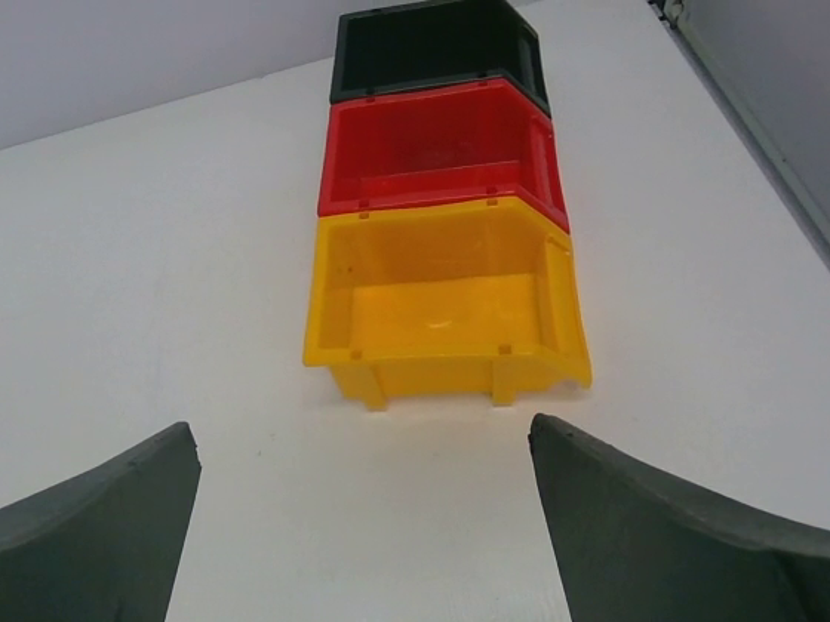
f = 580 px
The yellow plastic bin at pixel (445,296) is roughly 126 mm across.
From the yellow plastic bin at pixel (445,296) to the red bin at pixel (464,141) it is 142 mm.
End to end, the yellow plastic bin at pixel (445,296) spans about 183 mm.
